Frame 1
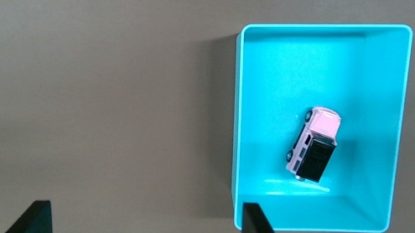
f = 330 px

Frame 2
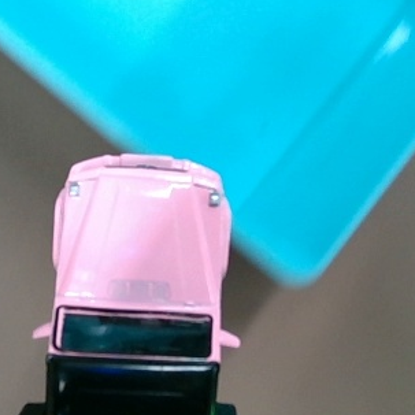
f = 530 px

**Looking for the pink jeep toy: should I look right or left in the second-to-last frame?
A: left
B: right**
B: right

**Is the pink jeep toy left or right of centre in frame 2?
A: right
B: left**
B: left

